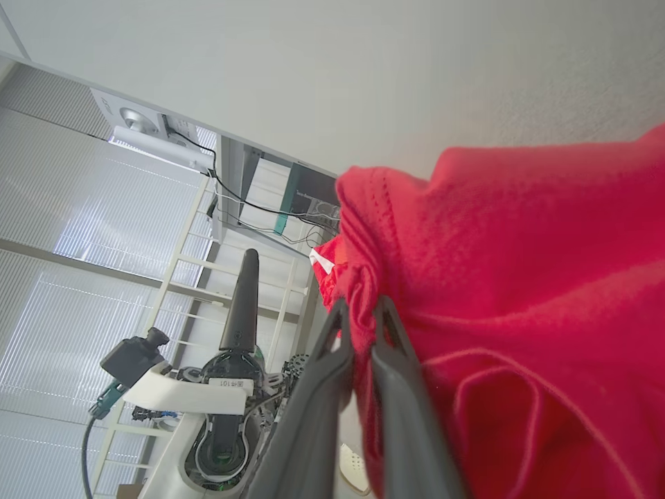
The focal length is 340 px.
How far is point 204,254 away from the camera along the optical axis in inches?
104.89

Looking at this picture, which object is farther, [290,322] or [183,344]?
[290,322]

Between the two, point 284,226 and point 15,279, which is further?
point 15,279

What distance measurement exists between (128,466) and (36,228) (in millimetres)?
1656

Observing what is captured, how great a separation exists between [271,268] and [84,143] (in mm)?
1587

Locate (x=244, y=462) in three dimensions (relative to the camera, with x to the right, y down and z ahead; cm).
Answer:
(-6.7, 16.1, 25.1)

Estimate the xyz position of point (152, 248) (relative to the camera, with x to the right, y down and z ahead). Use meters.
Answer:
(-1.286, -0.002, 2.556)

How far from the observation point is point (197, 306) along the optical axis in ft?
8.342

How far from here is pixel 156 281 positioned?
249.9 cm

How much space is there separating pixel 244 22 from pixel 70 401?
8.149 ft

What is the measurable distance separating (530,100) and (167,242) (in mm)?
2712

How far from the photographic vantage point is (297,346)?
260.2 cm

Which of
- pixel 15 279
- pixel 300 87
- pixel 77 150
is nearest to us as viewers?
pixel 300 87

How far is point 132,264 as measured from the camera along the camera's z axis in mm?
2487

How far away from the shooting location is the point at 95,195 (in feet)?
8.337

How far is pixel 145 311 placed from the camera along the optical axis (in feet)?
7.950

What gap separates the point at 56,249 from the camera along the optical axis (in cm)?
237.3

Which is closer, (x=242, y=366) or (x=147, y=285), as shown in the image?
(x=242, y=366)

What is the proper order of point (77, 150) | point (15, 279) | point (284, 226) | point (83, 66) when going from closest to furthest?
point (83, 66) < point (284, 226) < point (15, 279) < point (77, 150)

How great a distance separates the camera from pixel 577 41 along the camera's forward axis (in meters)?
0.213

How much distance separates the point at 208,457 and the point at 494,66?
16.26 inches

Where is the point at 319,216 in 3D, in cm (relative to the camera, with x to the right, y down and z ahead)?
(-6.3, -16.2, 173.3)

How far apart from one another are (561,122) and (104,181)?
2.988 meters
